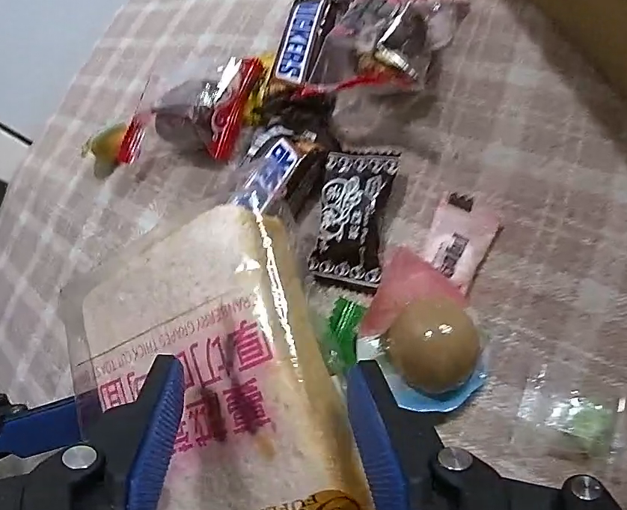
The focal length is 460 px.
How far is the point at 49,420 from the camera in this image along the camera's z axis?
149mm

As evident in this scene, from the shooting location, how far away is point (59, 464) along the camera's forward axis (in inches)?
2.62

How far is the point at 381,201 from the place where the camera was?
0.159 metres

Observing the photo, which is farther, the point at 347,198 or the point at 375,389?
the point at 347,198

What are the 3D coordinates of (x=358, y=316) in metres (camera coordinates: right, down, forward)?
(0.015, 0.020, 0.153)

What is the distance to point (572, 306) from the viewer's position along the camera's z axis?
0.127m

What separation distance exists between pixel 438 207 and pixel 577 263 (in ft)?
0.174

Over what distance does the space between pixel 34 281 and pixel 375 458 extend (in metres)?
0.256

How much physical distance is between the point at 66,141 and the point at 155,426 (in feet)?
0.951

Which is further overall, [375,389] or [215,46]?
[215,46]

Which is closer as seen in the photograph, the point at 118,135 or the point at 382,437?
the point at 382,437

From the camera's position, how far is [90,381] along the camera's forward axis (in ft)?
0.454

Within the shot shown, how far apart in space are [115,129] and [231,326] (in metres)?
0.172

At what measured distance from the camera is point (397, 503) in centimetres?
7.1

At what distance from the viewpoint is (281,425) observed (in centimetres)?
11.0

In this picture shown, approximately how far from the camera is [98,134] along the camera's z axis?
0.236m

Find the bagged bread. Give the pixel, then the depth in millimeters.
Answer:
[227, 379], 120 millimeters

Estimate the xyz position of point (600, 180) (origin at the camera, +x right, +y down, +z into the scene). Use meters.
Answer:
(0.099, -0.025, 0.134)
